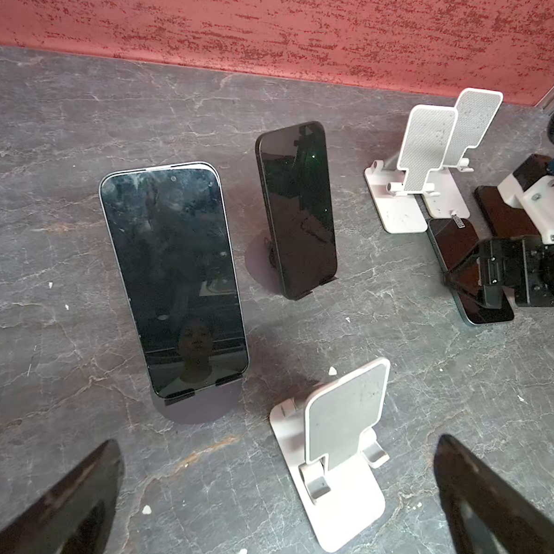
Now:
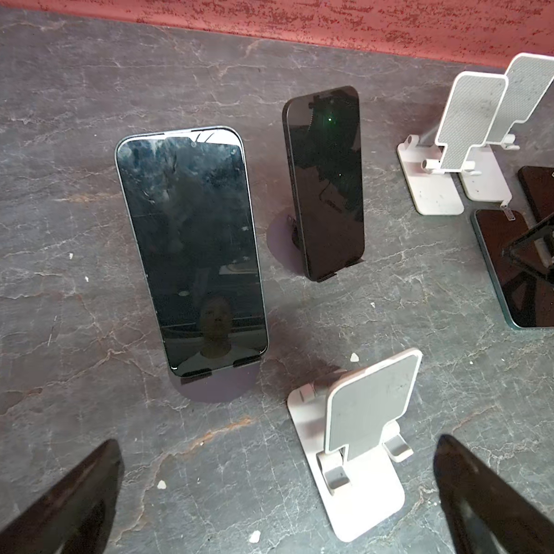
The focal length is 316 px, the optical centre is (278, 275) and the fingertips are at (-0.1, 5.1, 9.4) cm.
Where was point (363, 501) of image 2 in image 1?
[345, 509]
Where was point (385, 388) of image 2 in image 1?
[358, 397]
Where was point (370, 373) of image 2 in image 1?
[343, 382]
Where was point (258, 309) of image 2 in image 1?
[238, 330]
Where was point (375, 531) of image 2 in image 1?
[359, 540]
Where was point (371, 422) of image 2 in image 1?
[348, 430]
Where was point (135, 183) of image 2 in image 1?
[118, 215]
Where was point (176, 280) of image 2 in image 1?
[158, 305]
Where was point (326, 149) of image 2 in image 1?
[306, 183]
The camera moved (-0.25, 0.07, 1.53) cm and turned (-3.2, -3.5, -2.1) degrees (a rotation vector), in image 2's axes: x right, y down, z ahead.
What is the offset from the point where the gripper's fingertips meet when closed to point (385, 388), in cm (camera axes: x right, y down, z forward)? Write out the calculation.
Same point in image 1: (358, 397)
Lens distortion: small
Without the rotation = (358, 397) rotated by (3.2, 3.5, 2.1) degrees = (373, 382)
Parallax in x = 373 - 385 = -12 px
Pixels from centre = 373 - 278 = 95 px
Depth = (focal length * move right - pixels from centre * move ahead) / parallax = (316 * (-0.25) - 95 * 1.53) / (-12) = (-79 - 145.35) / (-12) = -224.35 / (-12) = 18.7 cm
Right of the camera ≈ 6.3 cm
Down from the camera ≈ 6.3 cm
From the fingertips = (right, down, depth) - fingertips = (6.3, 6.3, 18.7) - (-0.1, 5.1, 9.4) = (6.4, 1.2, 9.3) cm
If I closed now, would that point be between the fingertips? no
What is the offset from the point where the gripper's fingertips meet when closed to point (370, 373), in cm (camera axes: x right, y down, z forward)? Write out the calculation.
Same point in image 1: (343, 382)
Lens distortion: small
Without the rotation = (343, 382) rotated by (3.2, 3.5, 2.1) degrees = (358, 367)
Parallax in x = 358 - 370 = -12 px
Pixels from centre = 358 - 278 = 80 px
Depth = (focal length * move right - pixels from centre * move ahead) / parallax = (316 * (-0.25) - 80 * 1.53) / (-12) = (-79 - 122.4) / (-12) = -201.4 / (-12) = 16.8 cm
Right of the camera ≈ 4.9 cm
Down from the camera ≈ 4.9 cm
From the fingertips = (right, down, depth) - fingertips = (4.9, 4.9, 16.8) - (-0.1, 5.1, 9.4) = (5.0, -0.2, 7.4) cm
If I closed now, would that point be between the fingertips? no
